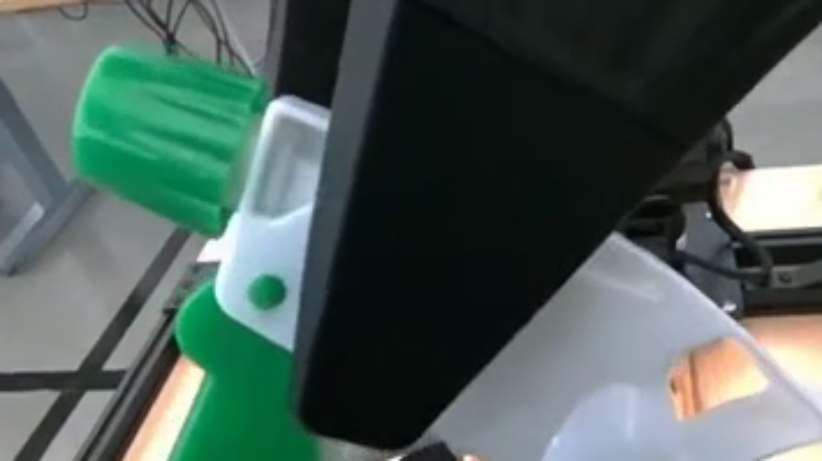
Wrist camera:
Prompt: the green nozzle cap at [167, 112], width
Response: Approximately 1.6 cm.

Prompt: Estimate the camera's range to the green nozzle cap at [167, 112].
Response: Approximately 7.1 cm.

